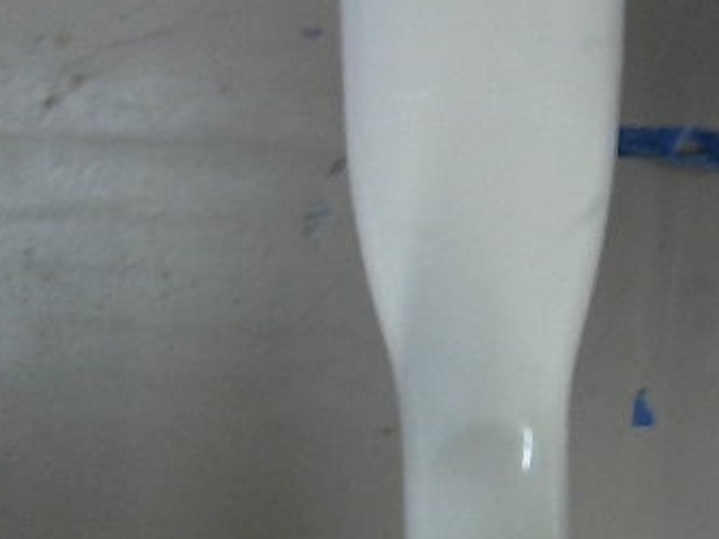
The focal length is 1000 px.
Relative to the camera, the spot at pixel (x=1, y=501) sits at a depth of 15.5in.
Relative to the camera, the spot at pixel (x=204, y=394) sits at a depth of 14.5in.
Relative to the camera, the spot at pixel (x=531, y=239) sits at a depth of 5.4in.
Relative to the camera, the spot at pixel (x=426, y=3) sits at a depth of 5.5in.
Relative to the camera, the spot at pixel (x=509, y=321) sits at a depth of 5.4in.
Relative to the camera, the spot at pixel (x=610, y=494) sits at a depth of 14.0in.
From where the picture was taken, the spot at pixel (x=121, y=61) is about 13.5in away.
